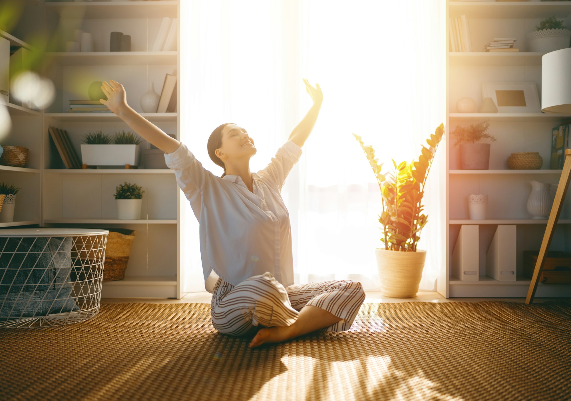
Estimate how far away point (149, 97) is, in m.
2.709
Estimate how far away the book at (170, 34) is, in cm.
270.1
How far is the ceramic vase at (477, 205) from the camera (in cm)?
274.4
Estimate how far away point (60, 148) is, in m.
2.719
